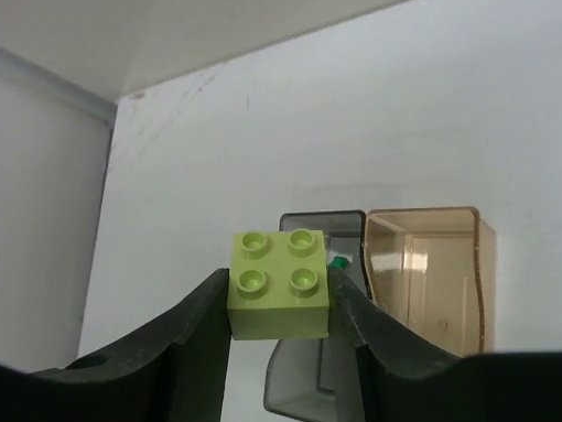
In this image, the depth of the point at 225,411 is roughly 448 millimeters.
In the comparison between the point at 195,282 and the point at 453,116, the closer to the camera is the point at 453,116.
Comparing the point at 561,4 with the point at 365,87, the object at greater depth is the point at 365,87.
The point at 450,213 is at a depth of 283 millimeters.
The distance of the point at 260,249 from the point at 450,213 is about 186 millimeters.
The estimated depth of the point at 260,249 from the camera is 141 millimeters.
